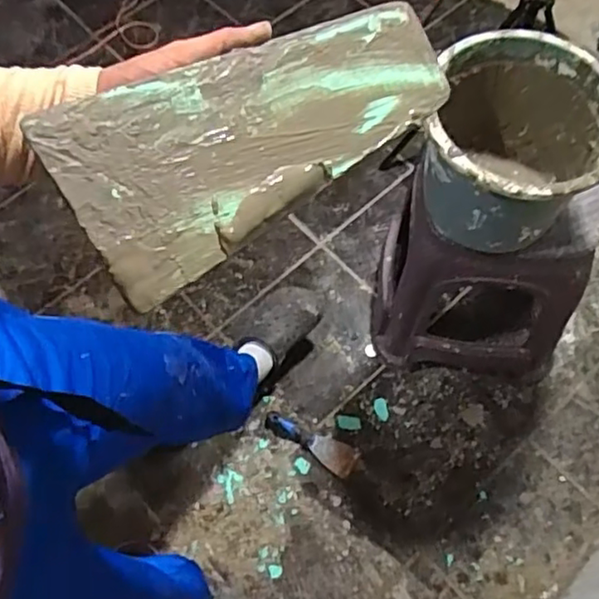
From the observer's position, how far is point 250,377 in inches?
46.94

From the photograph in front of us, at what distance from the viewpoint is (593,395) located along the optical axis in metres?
1.27

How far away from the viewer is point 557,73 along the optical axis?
826mm

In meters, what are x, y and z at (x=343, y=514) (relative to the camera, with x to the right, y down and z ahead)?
(0.085, 0.406, 1.198)

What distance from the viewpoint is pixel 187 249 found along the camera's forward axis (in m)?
0.36

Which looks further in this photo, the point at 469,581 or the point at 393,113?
the point at 469,581

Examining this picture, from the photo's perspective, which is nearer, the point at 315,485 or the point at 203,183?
the point at 203,183

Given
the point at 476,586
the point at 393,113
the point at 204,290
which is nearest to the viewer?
the point at 393,113

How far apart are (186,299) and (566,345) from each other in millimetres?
816

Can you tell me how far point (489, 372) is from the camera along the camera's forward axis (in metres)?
1.29

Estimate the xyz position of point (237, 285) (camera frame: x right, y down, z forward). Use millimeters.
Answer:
(-134, -30, 1411)

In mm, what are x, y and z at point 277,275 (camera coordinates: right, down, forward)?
(-47, -52, 1417)

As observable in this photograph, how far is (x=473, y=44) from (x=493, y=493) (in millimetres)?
824

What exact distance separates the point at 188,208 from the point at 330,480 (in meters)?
0.96

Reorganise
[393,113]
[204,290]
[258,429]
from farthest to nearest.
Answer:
[204,290] > [258,429] > [393,113]

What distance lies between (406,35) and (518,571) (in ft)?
3.36

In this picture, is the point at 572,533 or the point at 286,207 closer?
the point at 286,207

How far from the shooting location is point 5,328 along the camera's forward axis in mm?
570

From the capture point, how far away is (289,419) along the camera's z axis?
1.28 meters

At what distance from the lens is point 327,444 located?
49.48 inches

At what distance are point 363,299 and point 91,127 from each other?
1.07 m

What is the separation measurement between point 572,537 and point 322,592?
47.4 centimetres

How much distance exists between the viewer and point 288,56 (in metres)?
0.41
